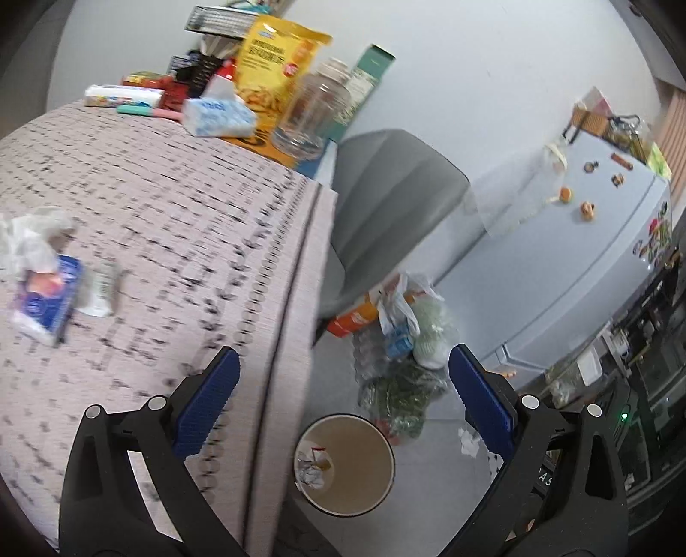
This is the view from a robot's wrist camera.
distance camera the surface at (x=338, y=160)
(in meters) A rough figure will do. 0.85 meters.
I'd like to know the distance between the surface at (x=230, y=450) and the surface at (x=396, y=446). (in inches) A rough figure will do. 44 inches.
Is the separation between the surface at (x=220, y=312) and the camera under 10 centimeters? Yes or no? No.
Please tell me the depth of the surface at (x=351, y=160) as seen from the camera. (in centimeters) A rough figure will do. 84 centimeters.
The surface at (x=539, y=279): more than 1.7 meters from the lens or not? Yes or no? No.
